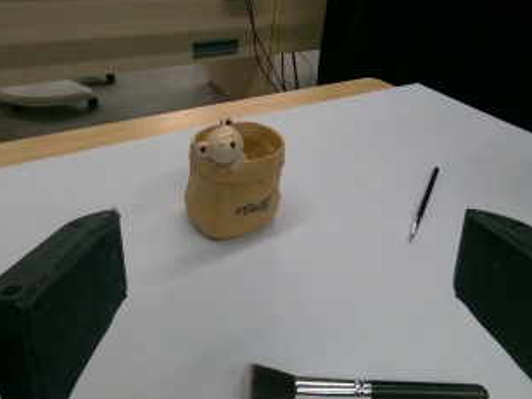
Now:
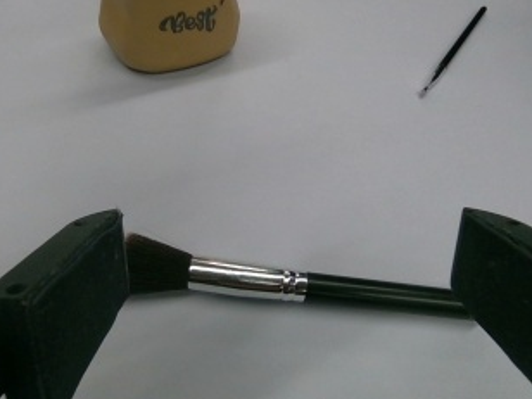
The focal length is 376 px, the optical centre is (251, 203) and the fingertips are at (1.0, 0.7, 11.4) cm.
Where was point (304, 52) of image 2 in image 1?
[323, 214]
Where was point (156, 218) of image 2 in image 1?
[245, 341]
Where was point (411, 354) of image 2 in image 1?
out of view
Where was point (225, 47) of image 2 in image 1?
[271, 217]
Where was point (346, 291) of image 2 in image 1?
[400, 391]
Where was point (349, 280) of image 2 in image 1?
[401, 384]
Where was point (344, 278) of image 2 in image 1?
[397, 383]
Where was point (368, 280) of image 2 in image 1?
[415, 382]
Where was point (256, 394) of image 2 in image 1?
out of view
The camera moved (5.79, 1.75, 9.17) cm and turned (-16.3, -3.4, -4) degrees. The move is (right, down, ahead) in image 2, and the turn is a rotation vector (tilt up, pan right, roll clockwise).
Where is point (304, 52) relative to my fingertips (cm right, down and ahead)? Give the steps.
In image 1: (323, 214)
Lens distortion: small
With the camera's turn undone = (323, 214) rotated by (16.3, 3.4, 4) degrees = (352, 111)
Parallax in y = 111 - 52 = 59 px
Pixels from centre = 111 - 203 = -92 px
Depth = (focal length × move down - pixels from centre × move ahead) / parallax = (376 × 1.75 - (-92) × 9.17) / 59 = (658 - (-843.64)) / 59 = 1501.64 / 59 = 25.5 cm
Right of the camera ≈ 3.7 cm
Down from the camera ≈ -10.3 cm
Offset = (right, down, depth) - fingertips = (3.7, -10.3, 25.5) - (1.0, 0.7, 11.4) = (2.7, -11.0, 14.1) cm
Between the fingers? no
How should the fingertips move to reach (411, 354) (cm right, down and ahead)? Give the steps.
In image 1: out of view, so can't triangulate
Depth by eye ≈ 14.3 cm
Right of the camera = (x - centre x) × depth / focal length = (411 - 251) × 14.3 / 376 = 6.1 cm
Down from the camera = (y - centre y) × depth / focal length = (354 - 203) × 14.3 / 376 = 5.7 cm
Offset = (right, down, depth) - fingertips = (6.1, 5.7, 14.3) - (1.0, 0.7, 11.4) = (5.1, 5.0, 2.9) cm
Between the fingers? no
